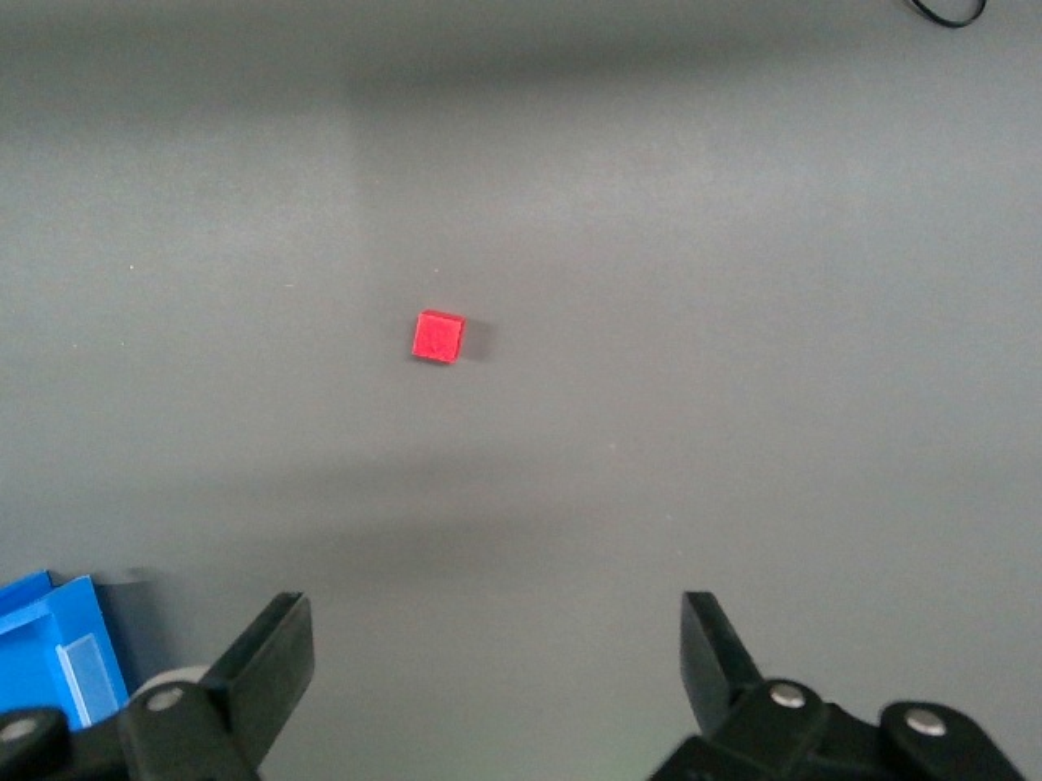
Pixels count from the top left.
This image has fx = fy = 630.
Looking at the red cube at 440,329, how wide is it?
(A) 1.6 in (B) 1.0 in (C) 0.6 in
A
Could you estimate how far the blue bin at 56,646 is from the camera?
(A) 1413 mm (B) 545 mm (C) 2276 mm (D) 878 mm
B
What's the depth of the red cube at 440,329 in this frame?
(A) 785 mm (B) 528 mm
B
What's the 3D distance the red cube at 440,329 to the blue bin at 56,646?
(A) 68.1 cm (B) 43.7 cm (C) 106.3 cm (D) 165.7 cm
B
